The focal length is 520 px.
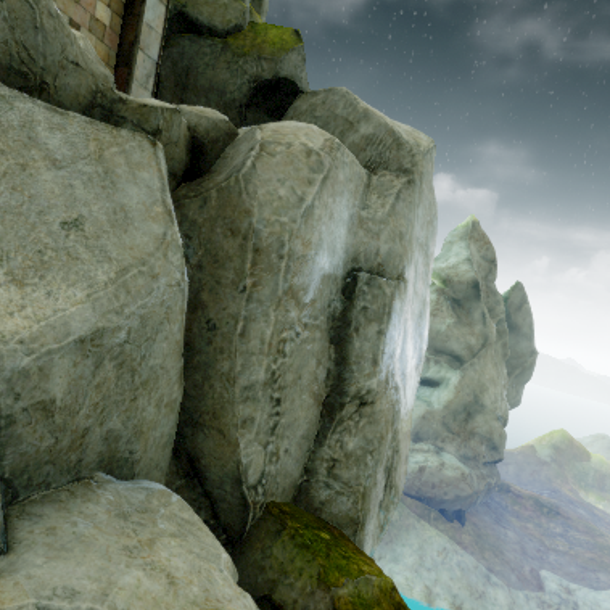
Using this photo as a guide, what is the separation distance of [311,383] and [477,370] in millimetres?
48795

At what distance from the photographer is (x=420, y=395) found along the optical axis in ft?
182

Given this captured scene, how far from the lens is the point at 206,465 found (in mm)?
8422

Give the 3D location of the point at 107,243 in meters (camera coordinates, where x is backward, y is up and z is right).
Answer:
(-5.94, 0.69, -2.33)

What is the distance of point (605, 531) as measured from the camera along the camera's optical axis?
189ft

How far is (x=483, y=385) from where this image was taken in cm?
5440

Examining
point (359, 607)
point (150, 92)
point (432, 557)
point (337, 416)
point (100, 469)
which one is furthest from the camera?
point (432, 557)

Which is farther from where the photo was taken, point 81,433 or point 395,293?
point 395,293

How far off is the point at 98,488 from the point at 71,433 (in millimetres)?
752

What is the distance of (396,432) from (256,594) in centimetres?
538

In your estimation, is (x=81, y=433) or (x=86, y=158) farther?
(x=86, y=158)

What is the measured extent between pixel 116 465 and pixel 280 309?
11.6ft

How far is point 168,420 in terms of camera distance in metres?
7.11

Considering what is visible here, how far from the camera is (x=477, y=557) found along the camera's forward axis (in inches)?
1705

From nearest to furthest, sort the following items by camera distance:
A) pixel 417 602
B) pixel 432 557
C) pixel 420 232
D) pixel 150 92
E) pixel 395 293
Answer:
pixel 395 293 < pixel 150 92 < pixel 420 232 < pixel 417 602 < pixel 432 557

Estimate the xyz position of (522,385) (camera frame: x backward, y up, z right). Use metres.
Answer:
(-67.51, -10.67, 27.04)

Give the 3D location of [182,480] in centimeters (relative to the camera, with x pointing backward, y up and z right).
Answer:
(-822, -299, -208)

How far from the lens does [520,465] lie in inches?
2757

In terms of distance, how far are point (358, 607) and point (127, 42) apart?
1142 centimetres

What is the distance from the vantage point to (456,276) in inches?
2306

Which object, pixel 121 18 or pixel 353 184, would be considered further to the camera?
pixel 121 18

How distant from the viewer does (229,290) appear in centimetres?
811

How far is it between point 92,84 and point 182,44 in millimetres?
7613
